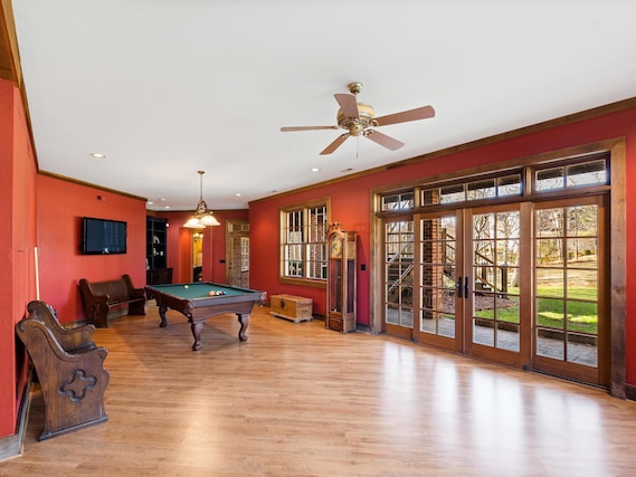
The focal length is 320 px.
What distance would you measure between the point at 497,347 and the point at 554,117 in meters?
2.68

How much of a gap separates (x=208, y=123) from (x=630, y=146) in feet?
13.4

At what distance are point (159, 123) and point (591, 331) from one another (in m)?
4.97

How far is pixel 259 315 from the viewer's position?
6899 mm

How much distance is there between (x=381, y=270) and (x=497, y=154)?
2437 mm

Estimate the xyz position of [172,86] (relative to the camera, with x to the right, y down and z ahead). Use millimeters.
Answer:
(-1180, -1233, 2599)

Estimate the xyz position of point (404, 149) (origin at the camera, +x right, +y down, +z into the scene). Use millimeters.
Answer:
(1160, -1207, 4363)

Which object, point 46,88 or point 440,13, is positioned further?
point 46,88

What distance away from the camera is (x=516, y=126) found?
362cm

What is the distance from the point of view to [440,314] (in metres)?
4.58

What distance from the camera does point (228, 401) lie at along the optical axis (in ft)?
9.90

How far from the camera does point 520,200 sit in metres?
3.77

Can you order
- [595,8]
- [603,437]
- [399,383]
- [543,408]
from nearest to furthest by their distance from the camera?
[595,8] < [603,437] < [543,408] < [399,383]

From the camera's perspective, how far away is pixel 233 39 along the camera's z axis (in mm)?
2031

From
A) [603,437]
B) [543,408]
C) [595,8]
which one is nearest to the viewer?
[595,8]

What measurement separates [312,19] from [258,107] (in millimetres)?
1263

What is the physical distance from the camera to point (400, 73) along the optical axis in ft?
8.02

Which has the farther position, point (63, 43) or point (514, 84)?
point (514, 84)

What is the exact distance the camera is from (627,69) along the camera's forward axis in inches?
97.3

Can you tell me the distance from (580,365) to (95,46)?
508cm

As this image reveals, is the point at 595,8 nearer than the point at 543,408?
Yes

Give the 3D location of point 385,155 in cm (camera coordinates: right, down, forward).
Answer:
(98, -121, 471)

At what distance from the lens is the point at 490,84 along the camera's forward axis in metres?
2.65
